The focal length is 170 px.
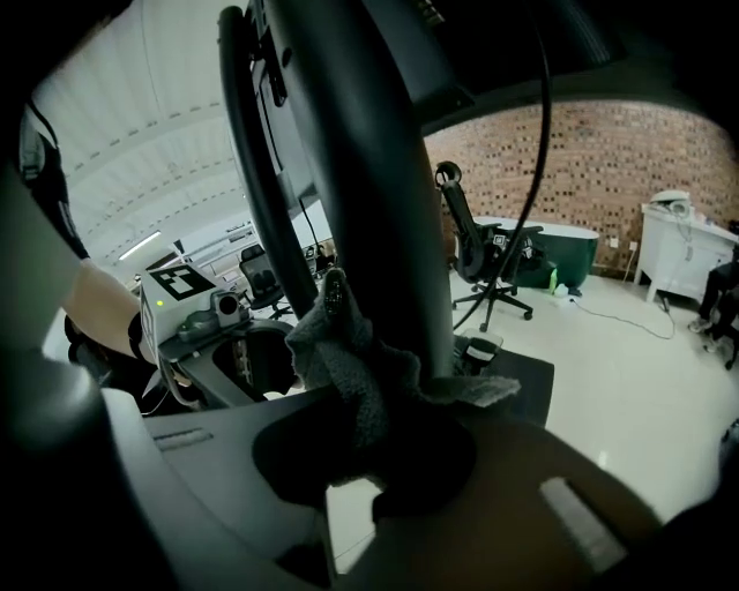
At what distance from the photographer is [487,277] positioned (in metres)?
1.064

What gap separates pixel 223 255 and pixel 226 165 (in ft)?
7.581

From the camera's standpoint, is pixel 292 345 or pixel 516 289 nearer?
pixel 292 345

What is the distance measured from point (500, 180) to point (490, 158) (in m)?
0.290

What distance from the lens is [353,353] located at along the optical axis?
0.321ft

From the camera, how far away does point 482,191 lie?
1.776m

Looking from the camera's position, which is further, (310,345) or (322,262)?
(322,262)

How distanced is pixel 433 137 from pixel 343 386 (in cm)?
292.9

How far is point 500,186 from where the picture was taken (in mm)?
1575

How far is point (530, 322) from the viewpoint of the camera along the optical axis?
109.7 cm

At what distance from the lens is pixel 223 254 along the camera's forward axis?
12.232 ft

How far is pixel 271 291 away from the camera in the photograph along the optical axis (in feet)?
7.599

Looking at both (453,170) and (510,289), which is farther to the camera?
(510,289)

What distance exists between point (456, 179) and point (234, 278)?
14.889 ft

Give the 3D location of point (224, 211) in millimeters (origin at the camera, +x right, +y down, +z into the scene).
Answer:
(-3731, -2157, 3466)

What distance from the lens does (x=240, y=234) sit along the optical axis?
12.701 ft

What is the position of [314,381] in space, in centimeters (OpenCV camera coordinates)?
(-3.4, 5.4, 10.0)

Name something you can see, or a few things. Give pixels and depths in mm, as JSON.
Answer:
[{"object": "grey cloth", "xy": [345, 371], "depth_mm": 90}]
